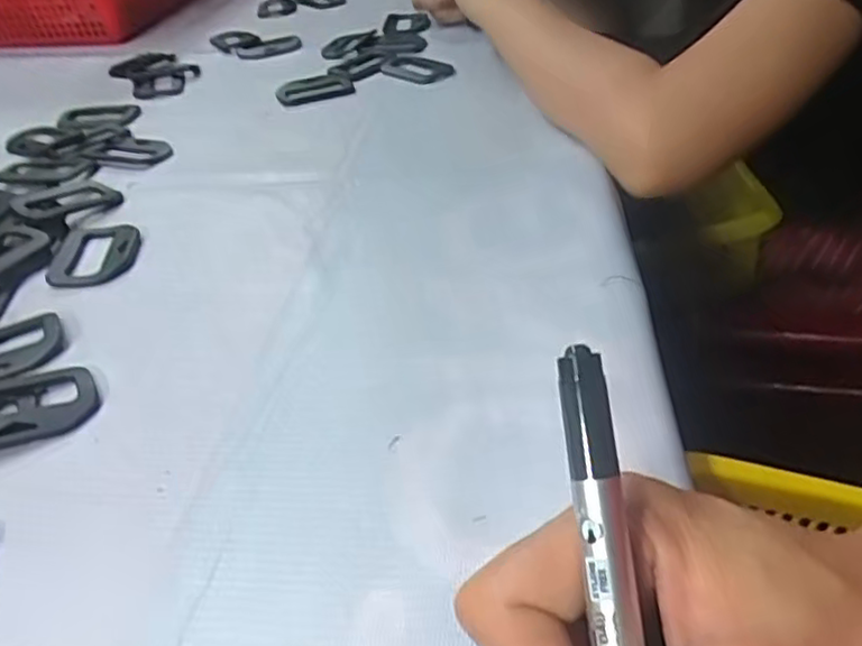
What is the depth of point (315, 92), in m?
0.59
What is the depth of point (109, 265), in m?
0.41
